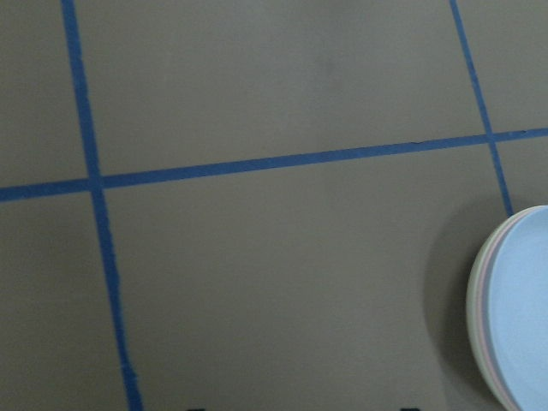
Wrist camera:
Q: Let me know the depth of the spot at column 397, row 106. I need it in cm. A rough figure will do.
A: Depth: 40 centimetres.
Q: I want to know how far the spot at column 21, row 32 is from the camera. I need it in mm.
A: 313 millimetres or so.
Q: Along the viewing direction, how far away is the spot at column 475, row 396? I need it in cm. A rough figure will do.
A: The depth is 37 centimetres.
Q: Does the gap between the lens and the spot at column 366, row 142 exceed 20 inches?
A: no
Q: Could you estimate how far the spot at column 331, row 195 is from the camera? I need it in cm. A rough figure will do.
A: It's 37 centimetres away.
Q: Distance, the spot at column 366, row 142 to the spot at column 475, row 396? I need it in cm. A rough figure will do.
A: The distance is about 26 centimetres.
